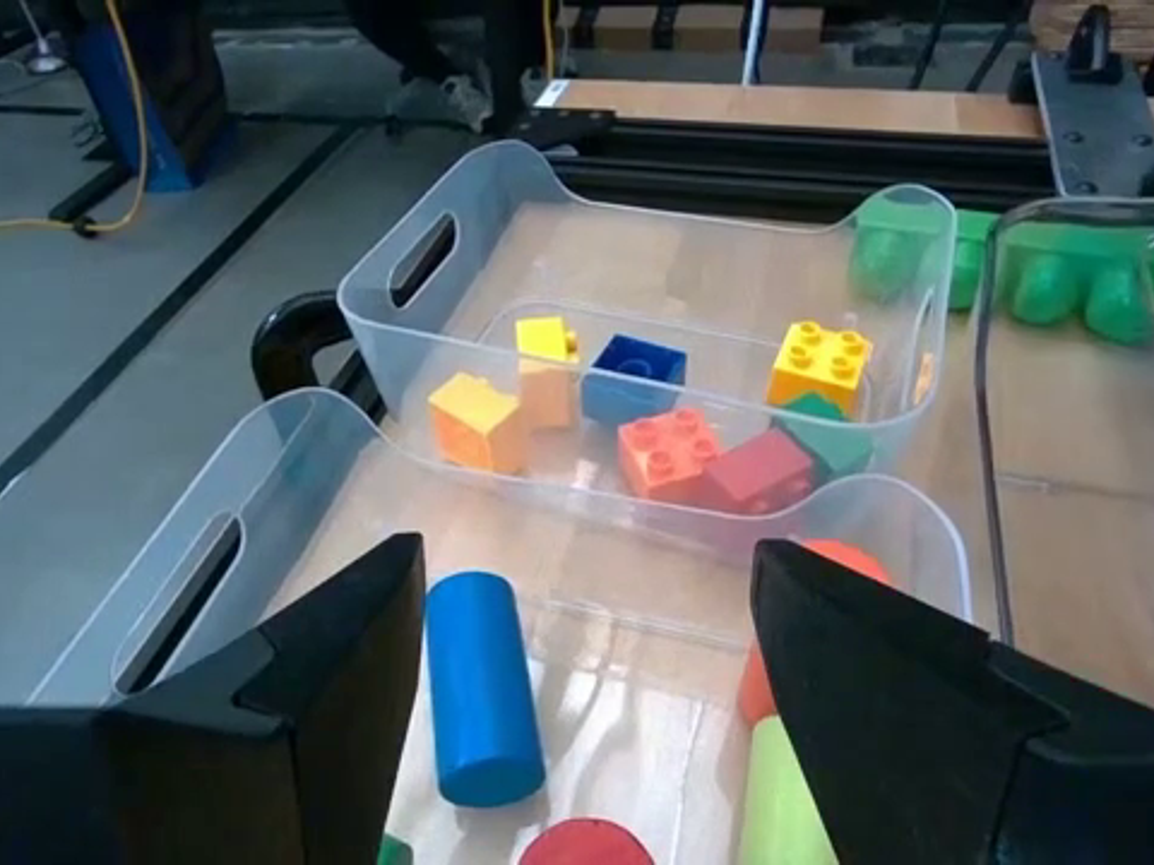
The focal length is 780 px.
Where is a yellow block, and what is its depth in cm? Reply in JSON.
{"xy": [821, 361], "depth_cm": 30.9}
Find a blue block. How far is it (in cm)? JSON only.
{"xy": [619, 400], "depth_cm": 25.2}
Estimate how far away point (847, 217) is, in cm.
41.0
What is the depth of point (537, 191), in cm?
46.5
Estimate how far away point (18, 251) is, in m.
2.254
